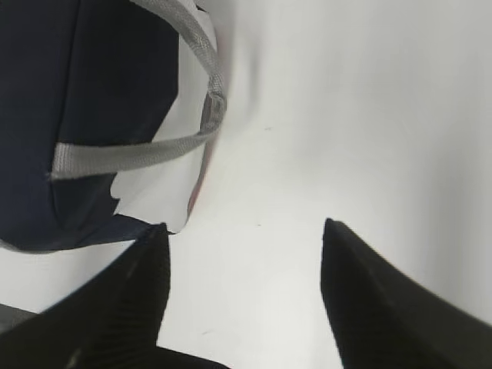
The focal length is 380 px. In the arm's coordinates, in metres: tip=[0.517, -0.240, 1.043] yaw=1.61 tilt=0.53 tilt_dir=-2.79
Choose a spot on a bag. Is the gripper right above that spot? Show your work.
Bag: pixel (89, 67)
Going straight down, the gripper lands at: (285, 216)
Gap right in the picture ~ -0.091 m
Gap up in the picture ~ 0.086 m
Picture right, in the arm's axes = (cos(yaw), sin(yaw)) = (cos(1.61), sin(1.61)) = (-0.039, 0.999)
Picture up, in the arm's axes = (-sin(yaw), cos(yaw)) = (-0.999, -0.039)
Move = gap right * picture right + gap up * picture up = -0.091 * (-0.039, 0.999) + 0.086 * (-0.999, -0.039) = (-0.082, -0.094) m
Target = tip + move = (0.517, -0.240) + (-0.082, -0.094) = (0.435, -0.334) m
Length of the move = sqrt((-0.082)**2 + (-0.094)**2) = 0.125 m
Lined up (within 0.02 m)? 0.125 >= 0.02, so no
